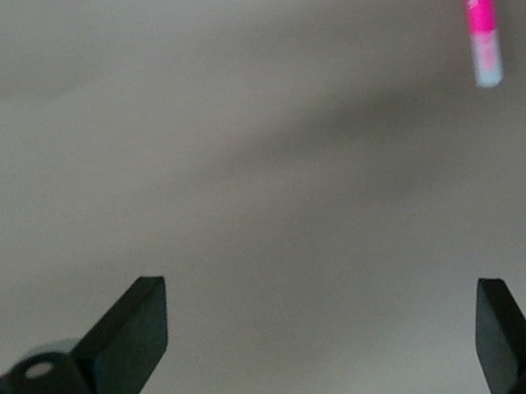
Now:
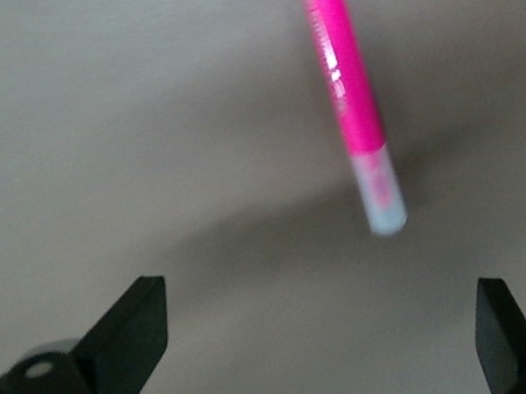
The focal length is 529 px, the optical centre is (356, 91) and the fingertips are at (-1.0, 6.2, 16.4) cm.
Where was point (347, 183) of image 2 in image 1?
[467, 51]
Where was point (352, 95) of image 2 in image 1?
out of view
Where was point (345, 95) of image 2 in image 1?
out of view
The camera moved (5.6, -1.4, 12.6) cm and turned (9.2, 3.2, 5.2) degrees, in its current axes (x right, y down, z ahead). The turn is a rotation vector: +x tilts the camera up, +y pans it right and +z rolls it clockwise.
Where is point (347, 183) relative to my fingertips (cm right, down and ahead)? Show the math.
Match in image 1: (467, 51)
Lens distortion: small
With the camera's turn undone = (467, 51) rotated by (-9.2, -3.2, -5.2) degrees = (436, 128)
Parallax in x = 436 - 347 = 89 px
Pixels from centre = 436 - 356 = 80 px
Depth = (focal length * move right - pixels from centre * move ahead) / parallax = (529 * 5.6 - 80 * 12.6) / 89 = (2962.4 - 1008) / 89 = 1954.4 / 89 = 22.0 cm
Right of the camera = (x - centre x) * depth / focal length = (347 - 356) * 22.0 / 529 = -0.4 cm
Down from the camera = (y - centre y) * depth / focal length = (183 - 91) * 22.0 / 529 = 3.8 cm
Offset = (right, down, depth) - fingertips = (-0.4, 3.8, 22.0) - (-1.0, 6.2, 16.4) = (0.6, -2.4, 5.6) cm
If I closed now, would that point be between the fingertips? no
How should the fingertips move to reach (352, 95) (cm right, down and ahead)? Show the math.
Match in image 1: out of view, so can't triangulate
Estimated depth ~ 20.2 cm
Right of the camera = (x - centre x) * depth / focal length = (352 - 356) * 20.2 / 529 = -0.2 cm
Down from the camera = (y - centre y) * depth / focal length = (95 - 91) * 20.2 / 529 = 0.2 cm
Offset = (right, down, depth) - fingertips = (-0.2, 0.2, 20.2) - (-1.0, 6.2, 16.4) = (0.8, -6.0, 3.8) cm
If I closed now, would that point be between the fingertips? no
